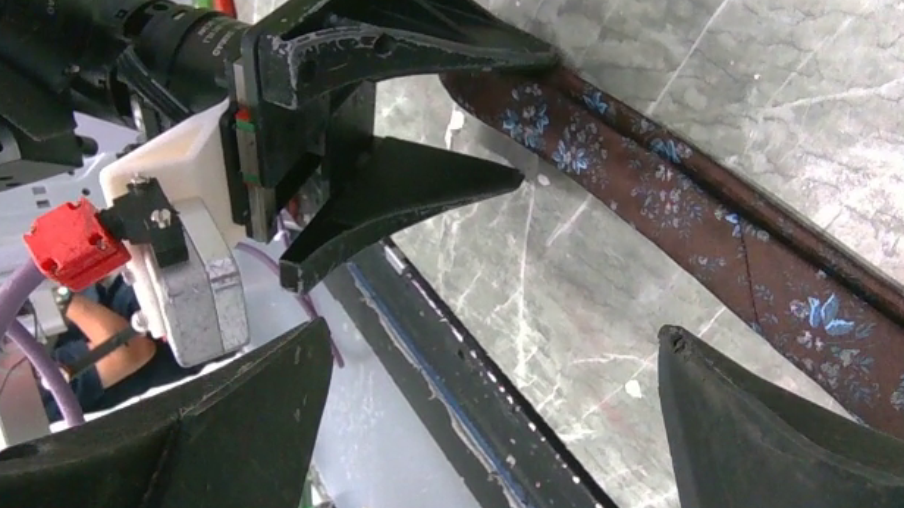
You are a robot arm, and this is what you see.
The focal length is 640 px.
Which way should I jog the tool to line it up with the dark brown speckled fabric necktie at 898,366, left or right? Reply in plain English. For the dark brown speckled fabric necktie at 898,366, it's right.
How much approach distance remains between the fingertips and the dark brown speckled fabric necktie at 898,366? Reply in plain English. About 9 mm, forward only.
